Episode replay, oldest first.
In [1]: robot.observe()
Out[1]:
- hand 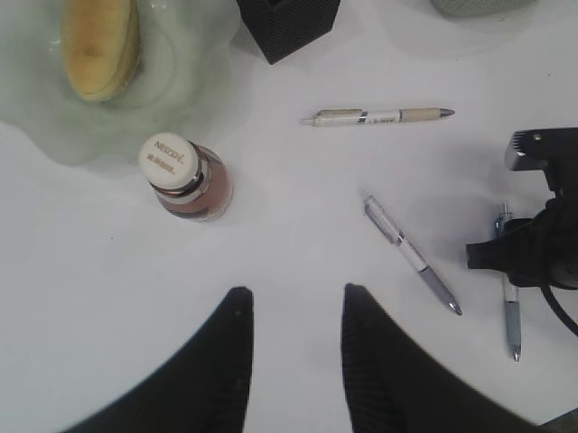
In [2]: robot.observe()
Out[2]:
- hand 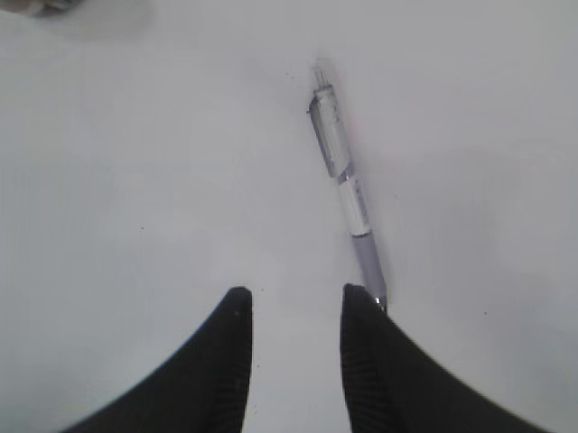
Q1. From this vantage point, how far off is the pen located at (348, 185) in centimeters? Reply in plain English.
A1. The depth of the pen located at (348, 185) is 24.2 cm.

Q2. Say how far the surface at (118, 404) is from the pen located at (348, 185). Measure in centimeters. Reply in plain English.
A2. Straight-line distance, the surface at (118, 404) to the pen located at (348, 185): 18.7 cm.

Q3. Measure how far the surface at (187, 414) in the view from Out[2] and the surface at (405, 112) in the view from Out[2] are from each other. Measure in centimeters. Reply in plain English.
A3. The direct distance between the surface at (187, 414) in the view from Out[2] and the surface at (405, 112) in the view from Out[2] works out to 20.7 cm.

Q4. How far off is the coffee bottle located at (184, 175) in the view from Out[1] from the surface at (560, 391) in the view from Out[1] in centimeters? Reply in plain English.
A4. The distance from the surface at (560, 391) in the view from Out[1] to the coffee bottle located at (184, 175) in the view from Out[1] is 40.7 cm.

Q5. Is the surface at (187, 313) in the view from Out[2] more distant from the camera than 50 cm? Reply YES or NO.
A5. NO.

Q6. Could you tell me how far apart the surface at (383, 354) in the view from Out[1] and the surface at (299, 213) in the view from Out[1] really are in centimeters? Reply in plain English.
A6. The distance from the surface at (383, 354) in the view from Out[1] to the surface at (299, 213) in the view from Out[1] is 33.7 cm.

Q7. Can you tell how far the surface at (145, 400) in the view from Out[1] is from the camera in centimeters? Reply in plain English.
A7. Seen from the camera, the surface at (145, 400) in the view from Out[1] lies at a depth of 6.9 cm.

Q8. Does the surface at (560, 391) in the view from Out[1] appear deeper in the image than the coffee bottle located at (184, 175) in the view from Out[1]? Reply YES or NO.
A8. YES.

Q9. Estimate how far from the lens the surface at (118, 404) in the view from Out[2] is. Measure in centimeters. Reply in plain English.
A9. The scene depth at the surface at (118, 404) in the view from Out[2] is 6.9 cm.

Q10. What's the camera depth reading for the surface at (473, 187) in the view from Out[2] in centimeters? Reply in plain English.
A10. The camera sees the surface at (473, 187) in the view from Out[2] at a depth of 24.9 cm.

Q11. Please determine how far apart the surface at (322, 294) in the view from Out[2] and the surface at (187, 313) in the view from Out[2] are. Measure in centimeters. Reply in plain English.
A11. The real-world distance between the surface at (322, 294) in the view from Out[2] and the surface at (187, 313) in the view from Out[2] is approximately 8.3 cm.

